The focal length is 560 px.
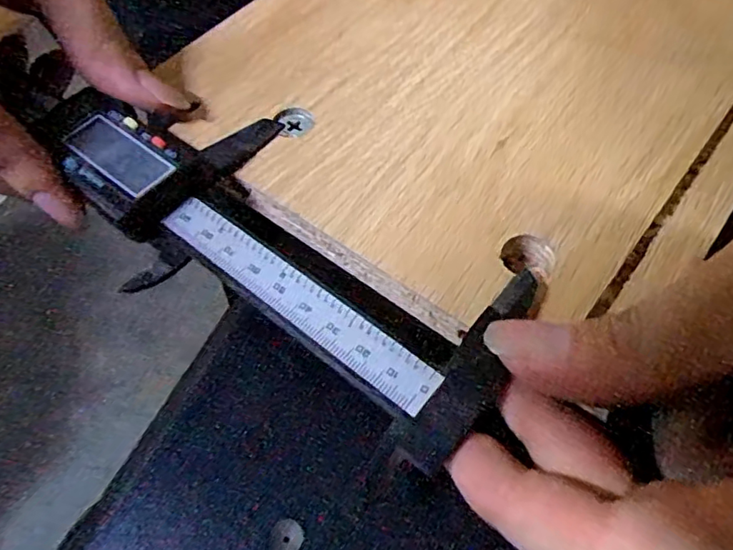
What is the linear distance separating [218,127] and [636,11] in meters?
0.167

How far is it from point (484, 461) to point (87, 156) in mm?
146

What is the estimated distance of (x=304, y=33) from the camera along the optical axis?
0.726ft

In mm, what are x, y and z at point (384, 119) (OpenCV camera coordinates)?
(6, -54, 195)

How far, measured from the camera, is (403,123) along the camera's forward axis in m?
0.193

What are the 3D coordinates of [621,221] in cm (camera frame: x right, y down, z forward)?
(7.4, -1.6, 16.5)

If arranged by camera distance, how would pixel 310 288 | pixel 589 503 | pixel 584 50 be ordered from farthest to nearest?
pixel 584 50 > pixel 310 288 > pixel 589 503

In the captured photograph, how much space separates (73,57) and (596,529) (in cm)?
20.3

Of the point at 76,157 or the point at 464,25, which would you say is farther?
the point at 464,25

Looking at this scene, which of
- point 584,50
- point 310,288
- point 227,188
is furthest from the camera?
point 584,50

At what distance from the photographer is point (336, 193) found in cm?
17.8

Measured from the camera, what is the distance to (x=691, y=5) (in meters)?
0.221

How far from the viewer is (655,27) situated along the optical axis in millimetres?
215

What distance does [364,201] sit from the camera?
0.175m

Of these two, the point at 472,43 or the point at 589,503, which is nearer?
the point at 589,503

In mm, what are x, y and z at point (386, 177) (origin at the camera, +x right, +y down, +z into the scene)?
(6, -31, 180)

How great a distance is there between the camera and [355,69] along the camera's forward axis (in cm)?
20.9

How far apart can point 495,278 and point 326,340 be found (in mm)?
50

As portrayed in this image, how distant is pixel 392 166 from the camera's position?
183 mm

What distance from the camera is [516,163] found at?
18.0cm

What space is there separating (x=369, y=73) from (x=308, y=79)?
0.022 m

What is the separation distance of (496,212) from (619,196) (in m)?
0.037

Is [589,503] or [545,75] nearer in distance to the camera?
[589,503]
